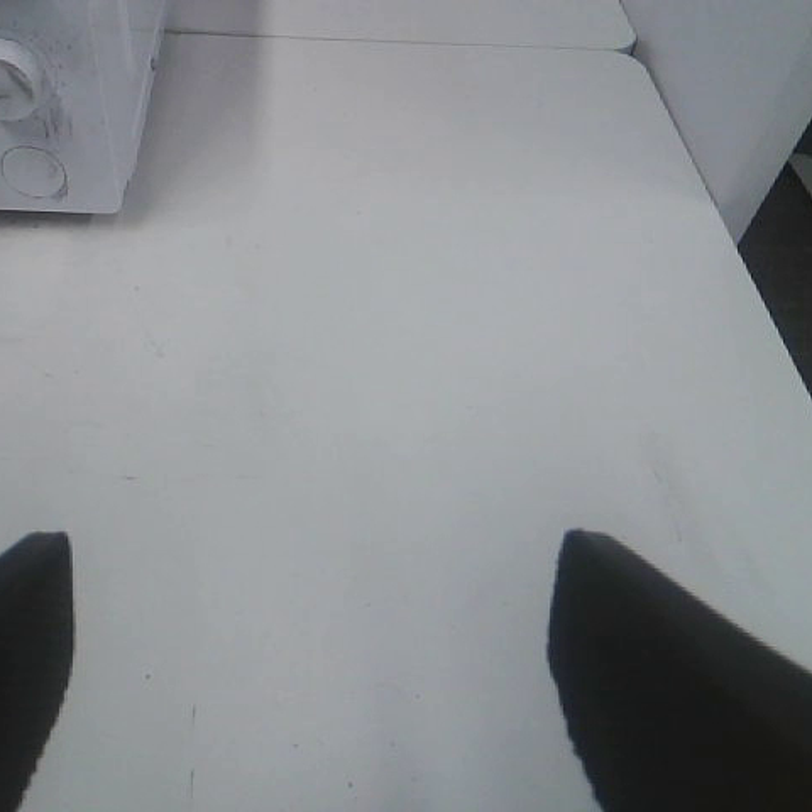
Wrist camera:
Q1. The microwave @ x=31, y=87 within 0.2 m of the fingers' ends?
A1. No.

